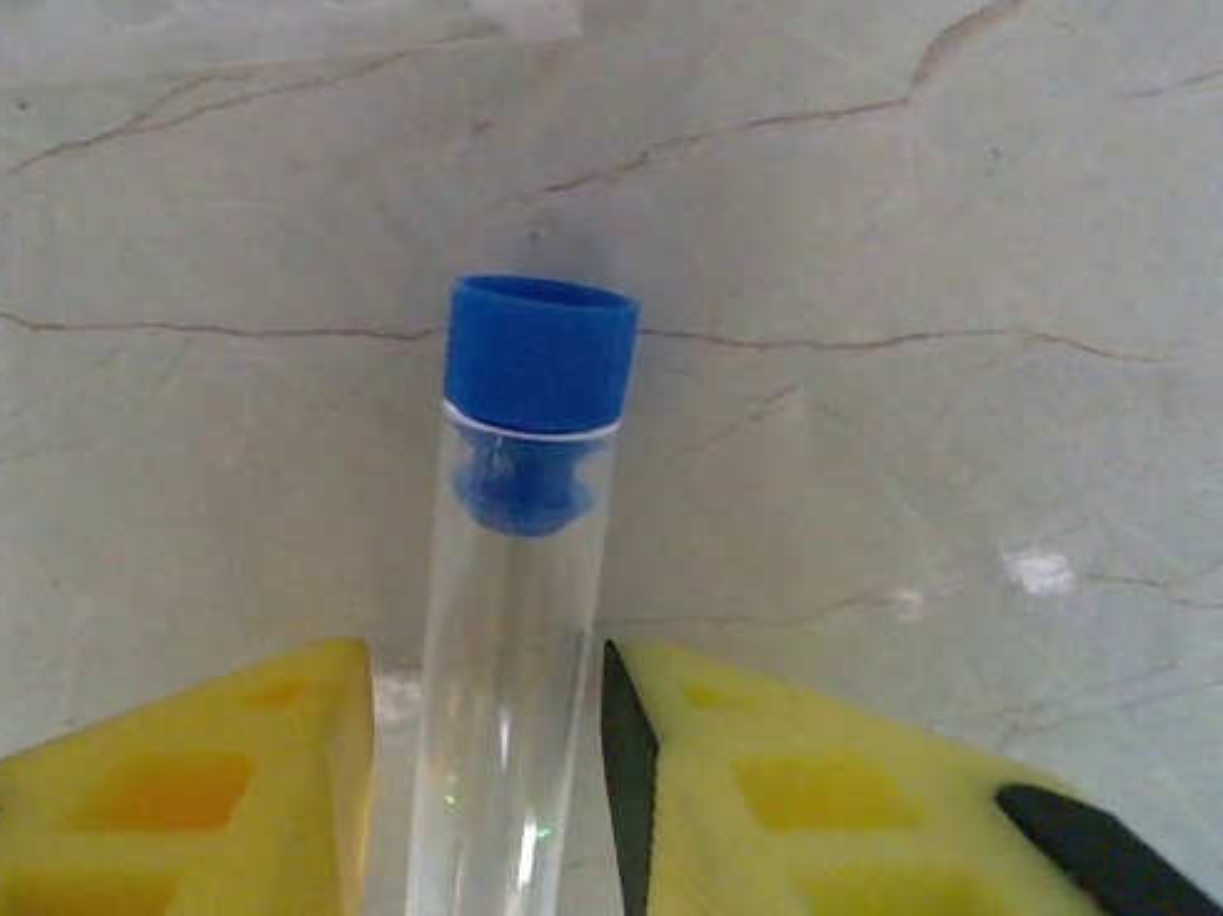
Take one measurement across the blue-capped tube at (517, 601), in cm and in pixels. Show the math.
Real size ≈ 1.6 cm
Endpoints: (429, 592), (593, 609)
Size in the image = √((593 − 429)² + (609 − 592)²) = 165 px
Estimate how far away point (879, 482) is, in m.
0.089
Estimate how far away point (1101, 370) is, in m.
0.084
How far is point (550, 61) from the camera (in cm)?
8.5
